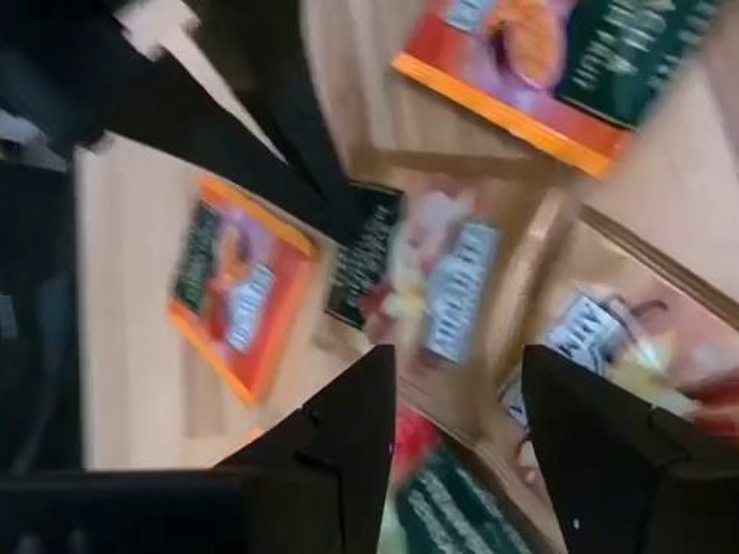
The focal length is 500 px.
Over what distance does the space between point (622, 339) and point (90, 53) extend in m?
0.122

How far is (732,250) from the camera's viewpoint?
88 mm

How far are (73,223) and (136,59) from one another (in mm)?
248

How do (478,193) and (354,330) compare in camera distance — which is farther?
(354,330)

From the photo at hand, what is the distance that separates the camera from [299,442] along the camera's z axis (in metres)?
0.065

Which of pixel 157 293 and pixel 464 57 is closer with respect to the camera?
pixel 464 57

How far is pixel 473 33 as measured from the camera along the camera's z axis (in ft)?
0.425

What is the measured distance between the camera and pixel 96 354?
28.1 centimetres

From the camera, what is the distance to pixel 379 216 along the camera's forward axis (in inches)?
5.89

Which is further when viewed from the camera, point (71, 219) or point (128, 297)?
point (71, 219)

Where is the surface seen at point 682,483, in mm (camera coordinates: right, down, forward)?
(34, 22, 50)

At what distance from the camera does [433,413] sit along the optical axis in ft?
0.430

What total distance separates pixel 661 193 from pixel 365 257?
0.083 metres

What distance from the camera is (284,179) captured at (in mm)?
138

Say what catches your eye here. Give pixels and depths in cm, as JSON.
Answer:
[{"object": "pale sachet", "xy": [442, 285], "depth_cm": 13.2}]

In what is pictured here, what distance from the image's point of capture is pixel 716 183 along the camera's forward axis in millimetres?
91

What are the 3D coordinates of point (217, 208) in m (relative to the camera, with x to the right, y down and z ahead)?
(-0.060, -0.027, 0.207)

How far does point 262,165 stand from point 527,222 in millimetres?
69
